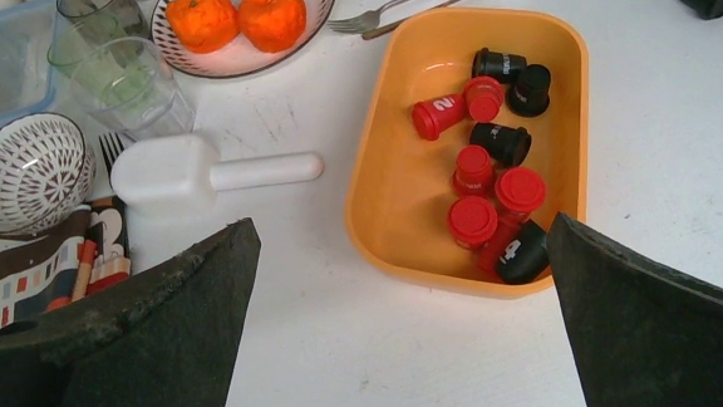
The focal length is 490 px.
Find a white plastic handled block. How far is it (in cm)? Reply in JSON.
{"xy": [172, 176], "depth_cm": 42.1}
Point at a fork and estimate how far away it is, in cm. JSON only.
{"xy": [367, 21], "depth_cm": 52.8}
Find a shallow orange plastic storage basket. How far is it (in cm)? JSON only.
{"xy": [401, 197], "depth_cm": 41.9}
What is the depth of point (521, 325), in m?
0.357
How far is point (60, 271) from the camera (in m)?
0.398
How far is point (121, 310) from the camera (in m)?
0.077
